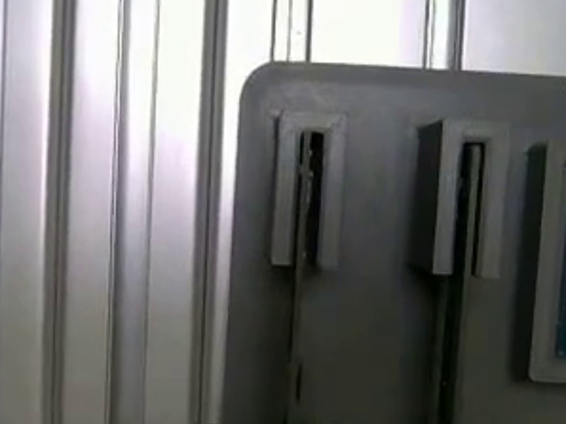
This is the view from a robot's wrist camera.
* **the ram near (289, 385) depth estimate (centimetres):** 19
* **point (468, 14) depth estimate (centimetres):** 20
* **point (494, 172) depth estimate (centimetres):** 17
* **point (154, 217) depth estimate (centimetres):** 20
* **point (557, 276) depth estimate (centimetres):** 18
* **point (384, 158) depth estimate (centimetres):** 19
